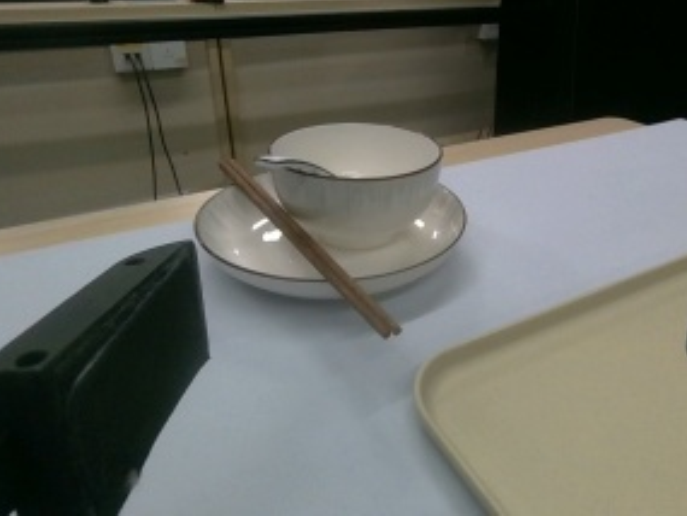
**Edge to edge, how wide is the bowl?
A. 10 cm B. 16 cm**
A. 10 cm

